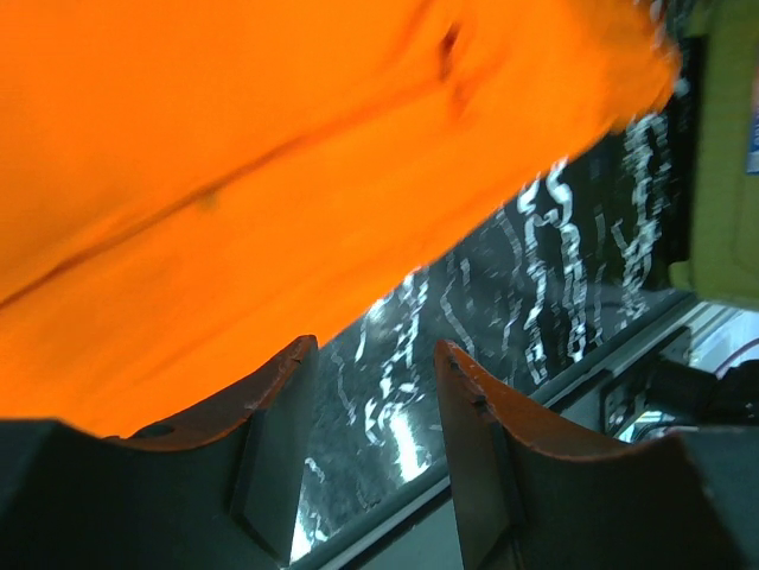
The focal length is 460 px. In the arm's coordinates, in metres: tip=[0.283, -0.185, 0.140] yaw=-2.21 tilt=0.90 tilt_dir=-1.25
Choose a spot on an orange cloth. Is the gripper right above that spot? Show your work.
Orange cloth: pixel (230, 171)
Going straight down, the gripper lands at: (244, 292)
Gap right in the image ≈ -0.005 m
Gap up in the image ≈ 0.062 m
Image right, in the arm's axes = (cos(yaw), sin(yaw)) = (cos(-2.21), sin(-2.21)) = (-0.597, -0.803)
Image up, in the arm's axes = (-sin(yaw), cos(yaw)) = (0.803, -0.597)
Move = gap right · image right + gap up · image up = -0.005 · (-0.597, -0.803) + 0.062 · (0.803, -0.597) = (0.053, -0.033) m
New position = tip + move = (0.283, -0.185) + (0.053, -0.033) = (0.336, -0.218) m
Length of the move = √(0.053² + (-0.033)²) = 0.062 m
Lined up (within 0.02 m)? 0.062 ≥ 0.02, so no
